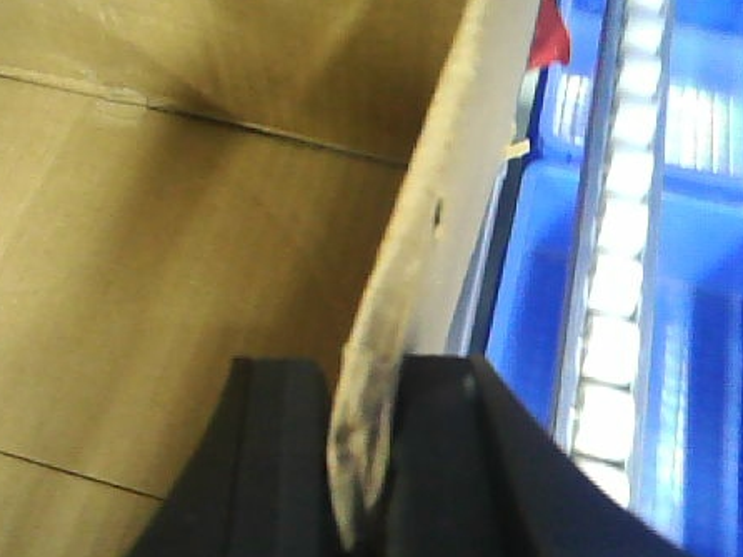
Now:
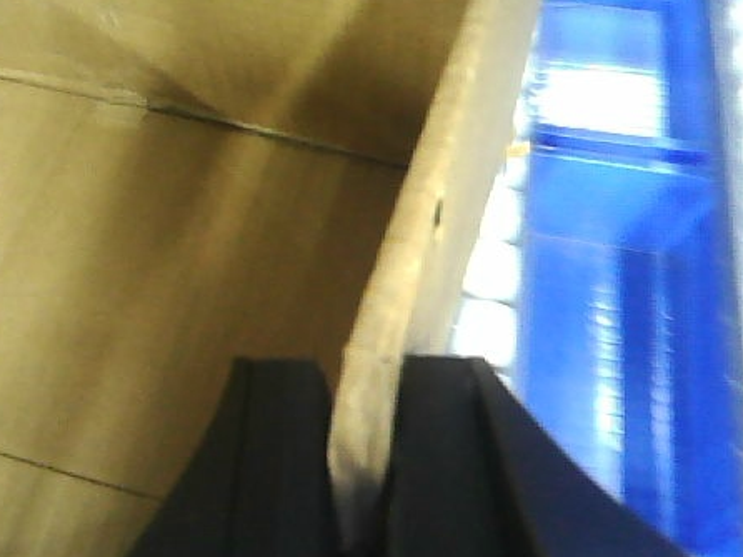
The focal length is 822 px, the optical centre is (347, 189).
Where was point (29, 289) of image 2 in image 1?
[27, 288]
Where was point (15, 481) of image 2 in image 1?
[15, 479]
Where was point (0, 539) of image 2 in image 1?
out of view
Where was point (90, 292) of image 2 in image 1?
[89, 292]
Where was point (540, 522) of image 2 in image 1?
on the gripper
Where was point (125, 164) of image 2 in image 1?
[124, 163]
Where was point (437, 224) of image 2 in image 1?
moved
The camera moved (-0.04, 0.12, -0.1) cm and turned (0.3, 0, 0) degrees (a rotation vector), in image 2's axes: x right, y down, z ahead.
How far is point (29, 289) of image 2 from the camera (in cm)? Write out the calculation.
In image 1: (27, 288)
Lens distortion: small
Without the rotation = (27, 288) rotated by (-0.3, 0, 0) degrees = (27, 292)
Disparity in y = 292 - 289 = 3 px, too small to triangulate
Depth ~ 31.6 cm
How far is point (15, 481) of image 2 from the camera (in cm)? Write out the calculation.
In image 1: (15, 479)
Lens distortion: small
Without the rotation = (15, 479) rotated by (-0.3, 0, 0) degrees = (14, 484)
Disparity in y = 484 - 481 = 3 px, too small to triangulate
Depth ~ 28.2 cm
